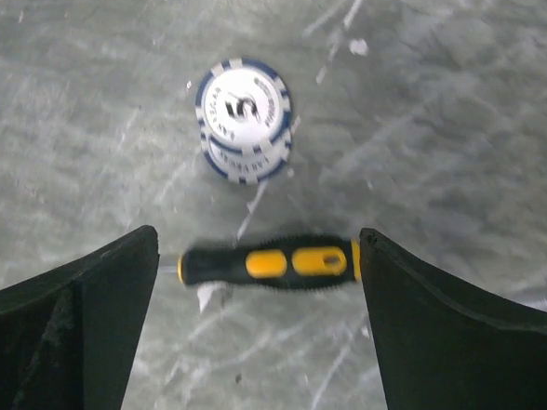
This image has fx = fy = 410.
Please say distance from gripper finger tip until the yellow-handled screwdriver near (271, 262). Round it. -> 3 cm
